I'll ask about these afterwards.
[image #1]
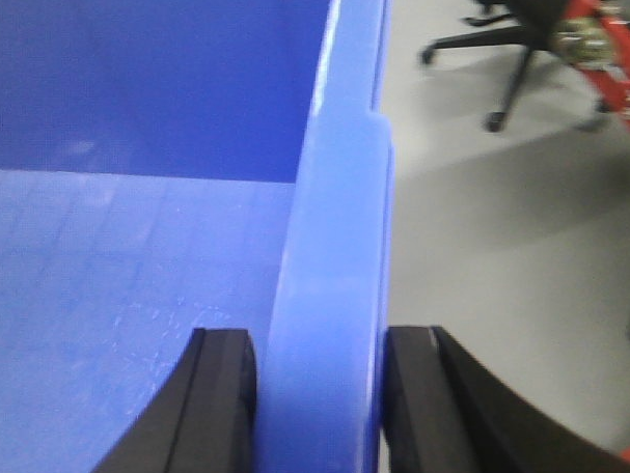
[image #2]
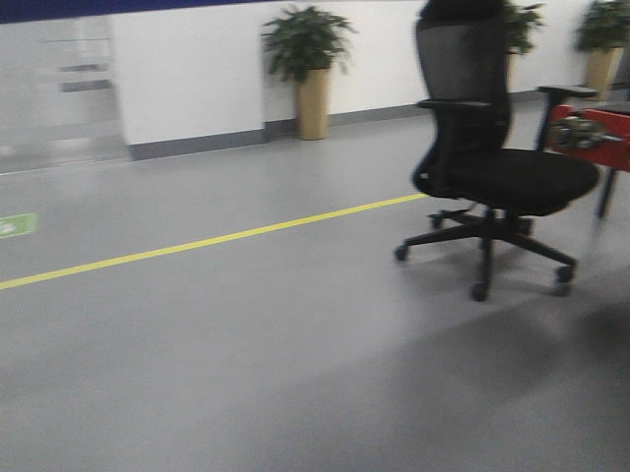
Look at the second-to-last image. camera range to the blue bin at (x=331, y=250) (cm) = 12
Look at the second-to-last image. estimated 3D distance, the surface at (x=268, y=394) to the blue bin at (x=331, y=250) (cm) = 3
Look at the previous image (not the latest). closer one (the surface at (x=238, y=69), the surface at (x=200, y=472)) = surface at (x=200, y=472)
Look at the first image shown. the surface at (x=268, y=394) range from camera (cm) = 10
